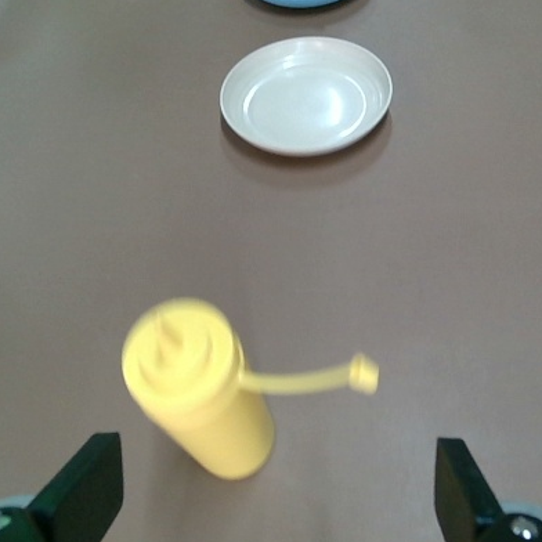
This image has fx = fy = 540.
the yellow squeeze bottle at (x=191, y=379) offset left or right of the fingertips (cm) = left: 5.5
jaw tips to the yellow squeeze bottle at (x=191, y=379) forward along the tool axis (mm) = 115
